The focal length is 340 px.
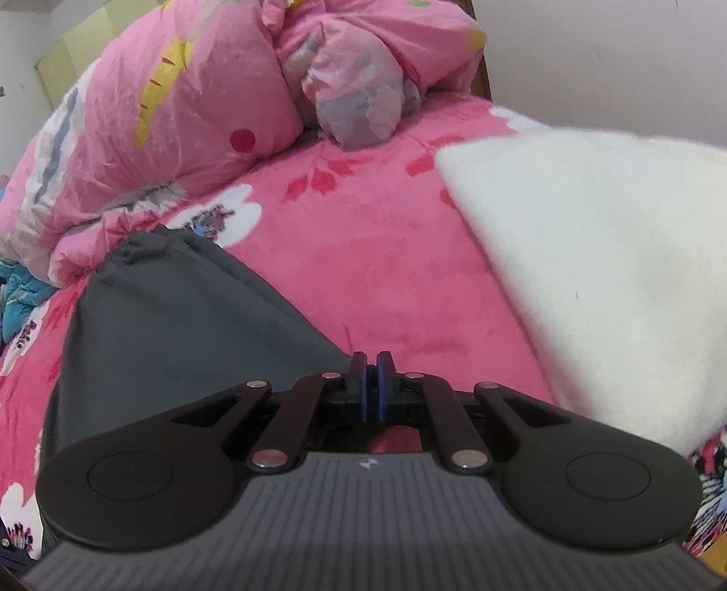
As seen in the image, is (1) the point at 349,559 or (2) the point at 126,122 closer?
(1) the point at 349,559

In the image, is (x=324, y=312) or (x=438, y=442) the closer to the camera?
(x=438, y=442)

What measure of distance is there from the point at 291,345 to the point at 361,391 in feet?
0.272

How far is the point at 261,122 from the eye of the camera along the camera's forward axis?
0.485 m

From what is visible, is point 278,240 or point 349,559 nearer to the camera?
point 349,559

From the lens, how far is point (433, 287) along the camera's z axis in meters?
0.199

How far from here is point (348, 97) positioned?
416 millimetres

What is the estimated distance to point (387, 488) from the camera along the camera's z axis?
0.052m

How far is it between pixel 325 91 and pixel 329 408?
1.535 ft

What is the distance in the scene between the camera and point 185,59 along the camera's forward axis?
1.269ft

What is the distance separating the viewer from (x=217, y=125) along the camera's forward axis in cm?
46.8

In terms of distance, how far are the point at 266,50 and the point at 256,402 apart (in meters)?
0.544

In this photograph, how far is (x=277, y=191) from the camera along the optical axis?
0.397m

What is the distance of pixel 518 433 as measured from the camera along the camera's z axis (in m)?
0.065

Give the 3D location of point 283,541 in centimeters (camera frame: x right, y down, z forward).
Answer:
(-1.3, 3.7, 4.0)

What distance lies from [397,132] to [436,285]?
0.323 metres

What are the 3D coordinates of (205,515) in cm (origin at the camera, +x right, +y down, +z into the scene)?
(-2.7, 3.7, 4.2)
